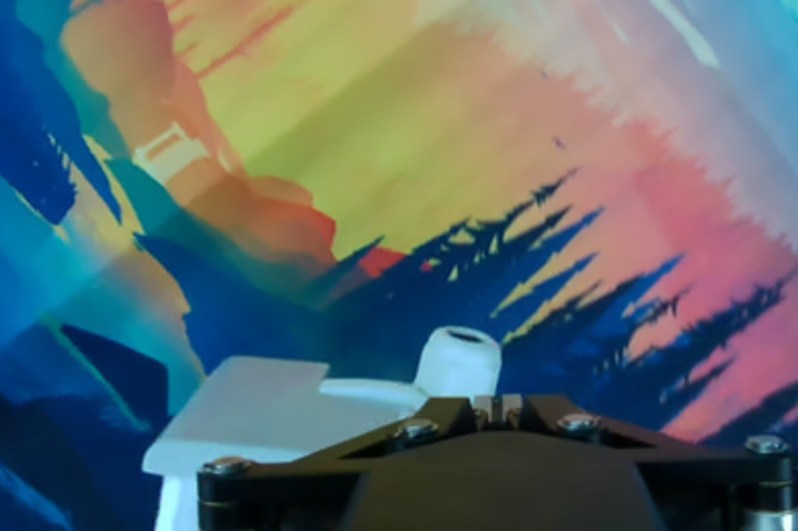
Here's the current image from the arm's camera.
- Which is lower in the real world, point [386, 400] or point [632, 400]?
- It's point [632, 400].
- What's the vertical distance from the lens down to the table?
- It's 0.46 m up.
